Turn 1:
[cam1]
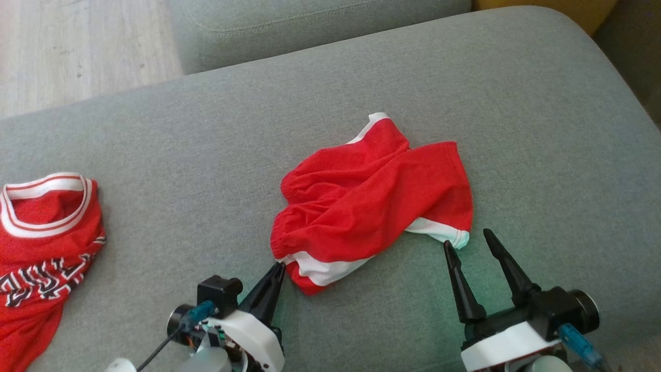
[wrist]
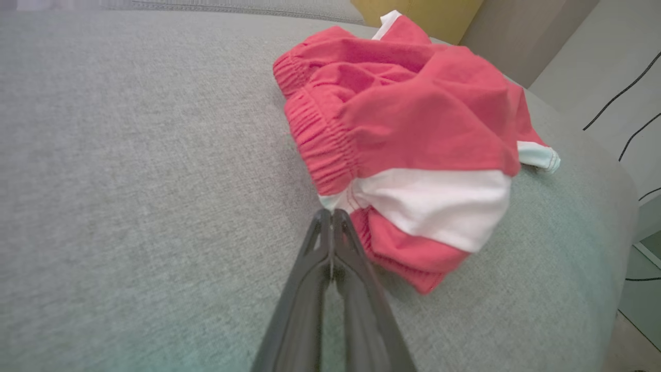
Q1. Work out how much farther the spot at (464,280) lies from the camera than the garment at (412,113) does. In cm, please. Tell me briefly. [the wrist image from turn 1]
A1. 4 cm more distance.

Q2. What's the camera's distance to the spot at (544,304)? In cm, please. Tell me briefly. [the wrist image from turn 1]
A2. The depth is 15 cm.

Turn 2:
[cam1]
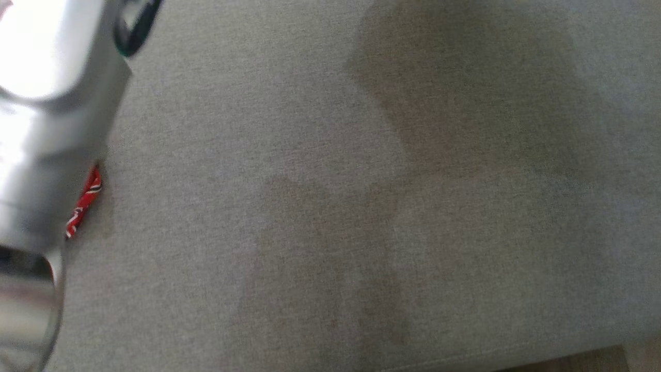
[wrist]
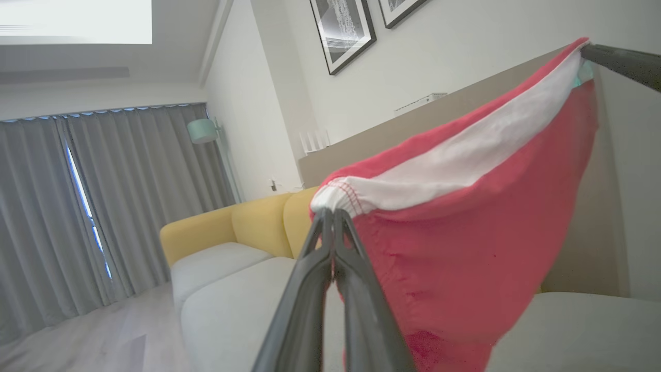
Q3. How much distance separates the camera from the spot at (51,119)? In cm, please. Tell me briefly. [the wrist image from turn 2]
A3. 245 cm or so.

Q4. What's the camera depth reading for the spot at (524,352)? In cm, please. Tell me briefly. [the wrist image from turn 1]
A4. Roughly 13 cm from the viewpoint.

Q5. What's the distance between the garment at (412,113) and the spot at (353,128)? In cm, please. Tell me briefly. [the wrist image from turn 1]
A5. I'd say 2 cm.

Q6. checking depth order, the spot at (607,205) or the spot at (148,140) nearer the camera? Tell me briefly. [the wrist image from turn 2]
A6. The nearer one is the spot at (607,205).

